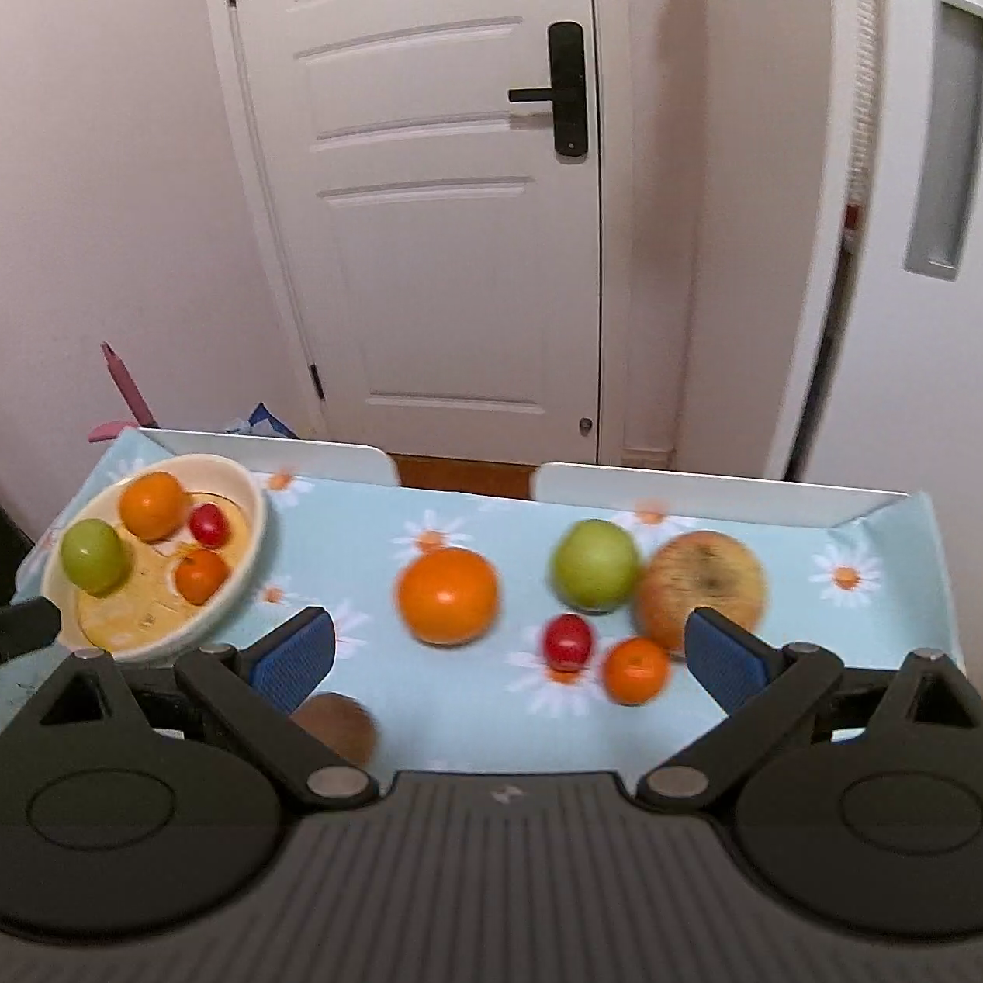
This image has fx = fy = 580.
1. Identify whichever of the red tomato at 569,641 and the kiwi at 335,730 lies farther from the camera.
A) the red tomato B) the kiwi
A
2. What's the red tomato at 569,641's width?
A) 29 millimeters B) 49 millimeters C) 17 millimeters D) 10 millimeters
A
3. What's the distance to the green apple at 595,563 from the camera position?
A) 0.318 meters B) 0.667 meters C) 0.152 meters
A
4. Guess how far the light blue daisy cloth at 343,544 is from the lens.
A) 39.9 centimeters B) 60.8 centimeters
A
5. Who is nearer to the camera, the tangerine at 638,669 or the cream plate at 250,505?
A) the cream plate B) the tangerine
B
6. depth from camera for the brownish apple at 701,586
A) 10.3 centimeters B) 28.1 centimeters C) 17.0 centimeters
B
